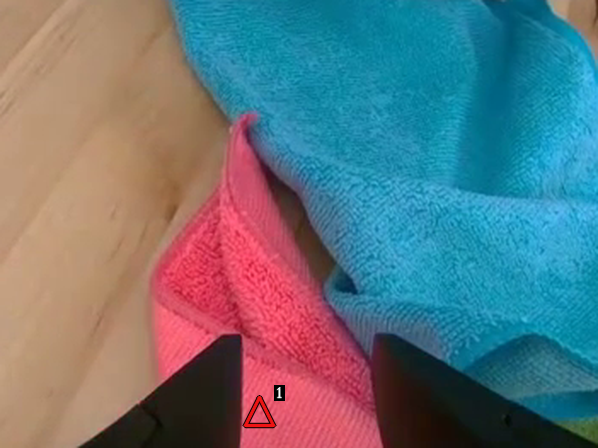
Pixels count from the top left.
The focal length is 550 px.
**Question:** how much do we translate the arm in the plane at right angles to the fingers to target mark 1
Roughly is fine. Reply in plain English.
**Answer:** Centering the claw on mark 1 means moving it 12 millimetres left and 52 millimetres down.

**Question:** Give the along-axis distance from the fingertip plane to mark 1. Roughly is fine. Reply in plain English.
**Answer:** The axial distance from the jaws to mark 1 is 53 millimetres.

